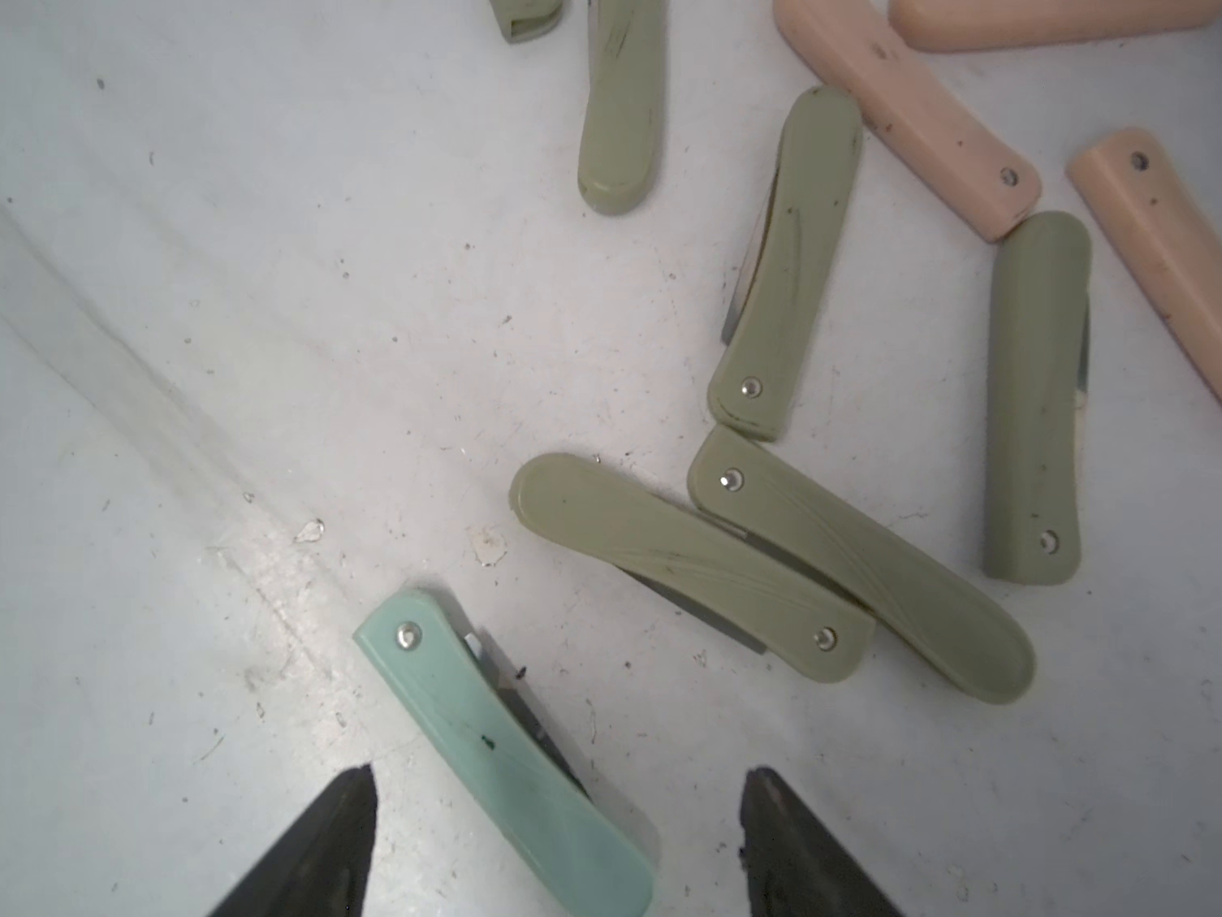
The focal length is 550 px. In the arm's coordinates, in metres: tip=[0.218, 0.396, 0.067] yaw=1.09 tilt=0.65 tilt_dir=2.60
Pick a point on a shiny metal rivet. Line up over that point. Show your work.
Shiny metal rivet: pixel (406, 636)
Spot straight below the gripper: (550, 728)
Gap right in the image ≈ -0.038 m
Gap up in the image ≈ 0.022 m
Image right, in the arm's axes = (cos(yaw), sin(yaw)) = (cos(1.09), sin(1.09)) = (0.462, 0.887)
Image up, in the arm's axes = (-sin(yaw), cos(yaw)) = (-0.887, 0.462)
Move = gap right × image right + gap up × image up = -0.038 × (0.462, 0.887) + 0.022 × (-0.887, 0.462) = (-0.037, -0.024) m
Goal = tip + move = (0.218, 0.396) + (-0.037, -0.024) = (0.181, 0.372) m
Length of the move = √((-0.037)² + (-0.024)²) = 0.044 m
Lined up to begin with (within 0.02 m)? 0.044 ≥ 0.02, so no
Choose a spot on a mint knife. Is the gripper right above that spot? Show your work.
Mint knife: pixel (503, 760)
Spot straight below the gripper: (550, 728)
Gap right in the image ≈ -0.012 m
Gap up in the image ≈ -0.007 m
Image right, in the arm's axes = (cos(yaw), sin(yaw)) = (cos(1.09), sin(1.09)) = (0.462, 0.887)
Image up, in the arm's axes = (-sin(yaw), cos(yaw)) = (-0.887, 0.462)
Move = gap right × image right + gap up × image up = -0.012 × (0.462, 0.887) + (-0.007) × (-0.887, 0.462) = (0.001, -0.014) m
Goal = tip + move = (0.218, 0.396) + (0.001, -0.014) = (0.219, 0.382) m
Length of the move = √(0.001² + (-0.014)²) = 0.014 m
Lined up (within 0.02 m)? 0.014 < 0.02, so yes
